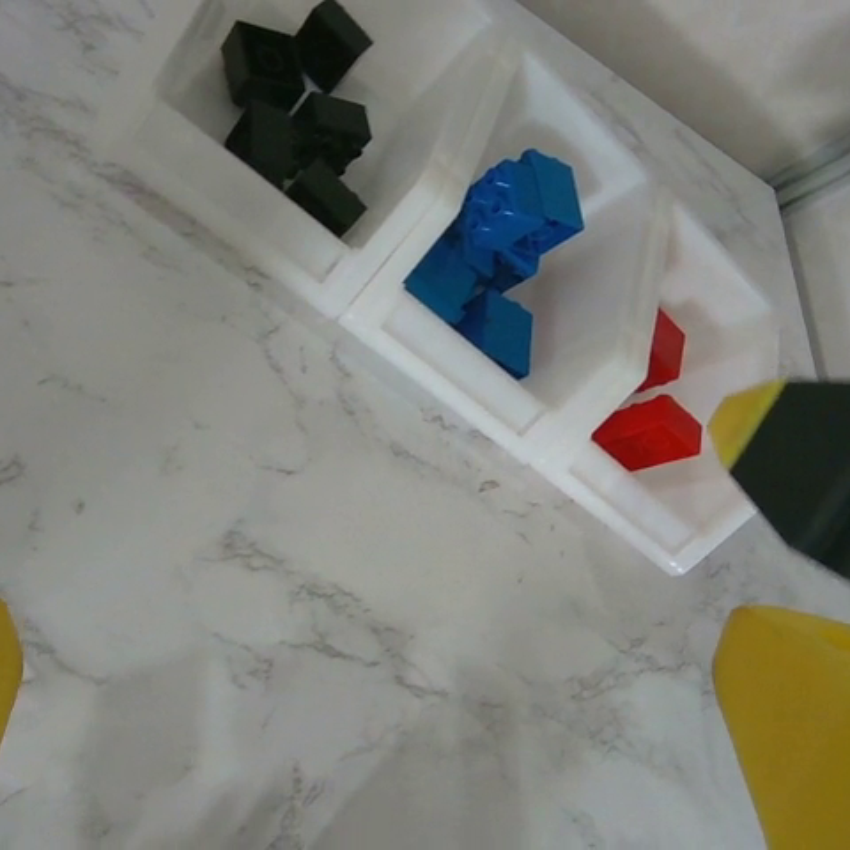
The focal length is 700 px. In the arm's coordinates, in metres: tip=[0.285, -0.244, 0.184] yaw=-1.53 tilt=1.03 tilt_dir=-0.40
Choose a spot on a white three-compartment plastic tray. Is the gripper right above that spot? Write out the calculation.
White three-compartment plastic tray: at (457, 89)
Spot straight below the gripper: (65, 665)
Offset right in the image ≈ 0.114 m
Offset up in the image ≈ 0.255 m
Image right, in the arm's axes = (cos(yaw), sin(yaw)) = (cos(-1.53), sin(-1.53)) = (0.041, -0.999)
Image up, in the arm's axes = (-sin(yaw), cos(yaw)) = (0.999, 0.041)
Move = offset right × image right + offset up × image up = 0.114 × (0.041, -0.999) + 0.255 × (0.999, 0.041) = (0.259, -0.103) m
New position = tip + move = (0.285, -0.244) + (0.259, -0.103) = (0.544, -0.347) m
Length of the move = √(0.259² + (-0.103)²) = 0.279 m
Lined up (within 0.02 m)? 0.279 ≥ 0.02, so no
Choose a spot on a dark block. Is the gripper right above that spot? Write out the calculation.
Dark block: at (261, 57)
Spot straight below the gripper: (65, 665)
Offset right in the image ≈ 0.037 m
Offset up in the image ≈ 0.270 m
Image right, in the arm's axes = (cos(yaw), sin(yaw)) = (cos(-1.53), sin(-1.53)) = (0.041, -0.999)
Image up, in the arm's axes = (-sin(yaw), cos(yaw)) = (0.999, 0.041)
Move = offset right × image right + offset up × image up = 0.037 × (0.041, -0.999) + 0.270 × (0.999, 0.041) = (0.271, -0.026) m
New position = tip + move = (0.285, -0.244) + (0.271, -0.026) = (0.556, -0.270) m
Length of the move = √(0.271² + (-0.026)²) = 0.272 m
Lined up (within 0.02 m)? 0.272 ≥ 0.02, so no
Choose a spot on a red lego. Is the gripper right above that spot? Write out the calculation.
Red lego: at (654, 432)
Spot straight below the gripper: (65, 665)
Offset right in the image ≈ 0.256 m
Offset up in the image ≈ 0.120 m
Image right, in the arm's axes = (cos(yaw), sin(yaw)) = (cos(-1.53), sin(-1.53)) = (0.041, -0.999)
Image up, in the arm's axes = (-sin(yaw), cos(yaw)) = (0.999, 0.041)
Move = offset right × image right + offset up × image up = 0.256 × (0.041, -0.999) + 0.120 × (0.999, 0.041) = (0.130, -0.251) m
New position = tip + move = (0.285, -0.244) + (0.130, -0.251) = (0.415, -0.495) m
Length of the move = √(0.130² + (-0.251)²) = 0.283 m
Lined up (within 0.02 m)? 0.283 ≥ 0.02, so no
